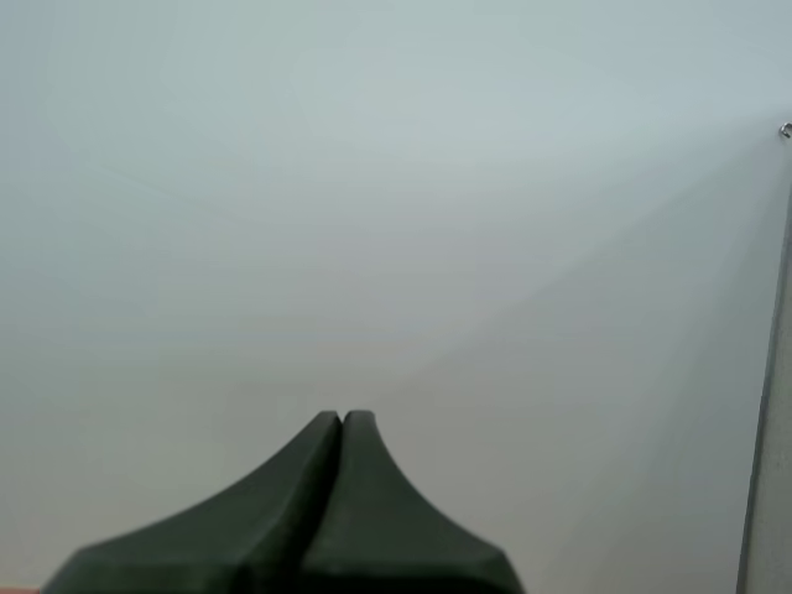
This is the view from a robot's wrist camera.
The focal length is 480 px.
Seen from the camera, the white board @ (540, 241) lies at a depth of 54.7cm.
